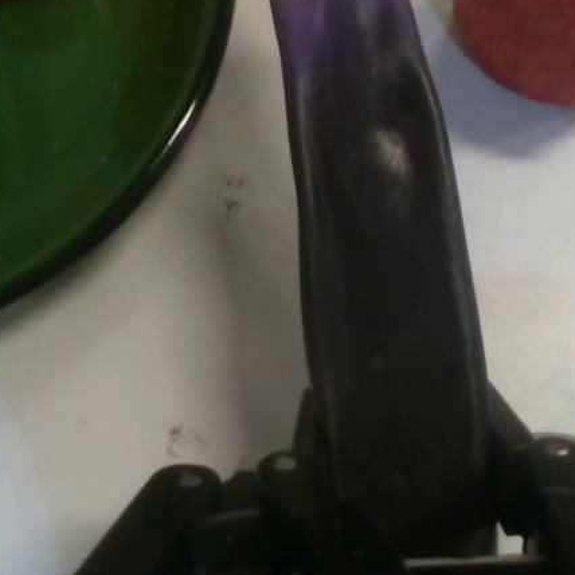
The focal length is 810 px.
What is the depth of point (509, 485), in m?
0.15
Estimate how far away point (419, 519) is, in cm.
15.4
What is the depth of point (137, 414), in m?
0.23
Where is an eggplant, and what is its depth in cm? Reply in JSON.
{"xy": [390, 316], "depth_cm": 15.9}
